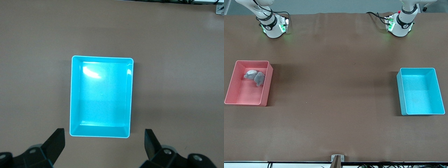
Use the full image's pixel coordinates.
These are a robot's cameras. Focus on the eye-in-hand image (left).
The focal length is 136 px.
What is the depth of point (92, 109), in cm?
63.9
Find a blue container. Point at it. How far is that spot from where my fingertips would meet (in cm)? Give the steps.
Where the fingertips would meet: pixel (104, 136), depth ~ 16.4 cm
Blue container: pixel (101, 101), depth ~ 63.8 cm
Ahead = object depth - fingertip depth = 63.8 - 16.4 = 47.4 cm
Right of the fingertips ~ -4.3 cm
Down from the fingertips ~ 1.4 cm
Distance = sqrt(ahead**2 + right**2 + down**2) = sqrt(47.4**2 + (-4.3)**2 + 1.4**2) = 47.6 cm
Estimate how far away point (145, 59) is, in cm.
63.4
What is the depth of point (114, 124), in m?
0.645
